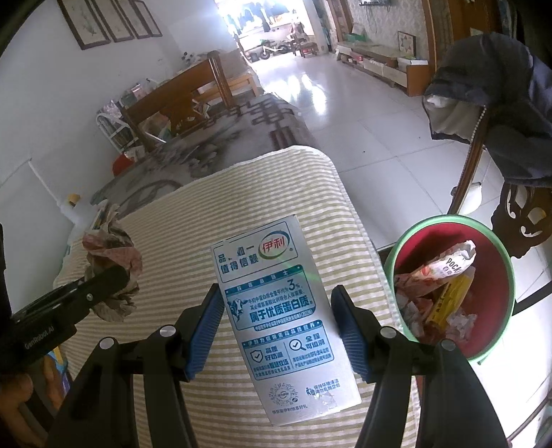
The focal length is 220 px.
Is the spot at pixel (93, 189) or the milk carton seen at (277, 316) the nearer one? the milk carton seen at (277, 316)
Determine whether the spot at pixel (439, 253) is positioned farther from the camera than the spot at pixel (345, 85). no
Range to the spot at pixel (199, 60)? 259.5 cm
